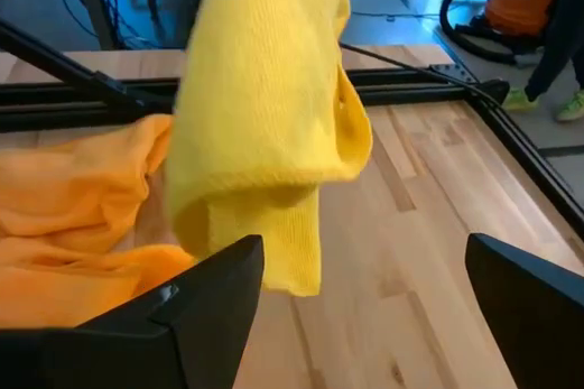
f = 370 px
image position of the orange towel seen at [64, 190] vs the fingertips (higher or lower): higher
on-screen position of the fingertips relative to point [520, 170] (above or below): below
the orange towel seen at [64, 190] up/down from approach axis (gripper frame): 2.3 in down
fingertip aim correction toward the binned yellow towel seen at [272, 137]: 1.3 in left, 1.2 in up
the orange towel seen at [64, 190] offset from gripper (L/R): 10.4 in left
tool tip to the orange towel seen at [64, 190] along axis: 8.5 in
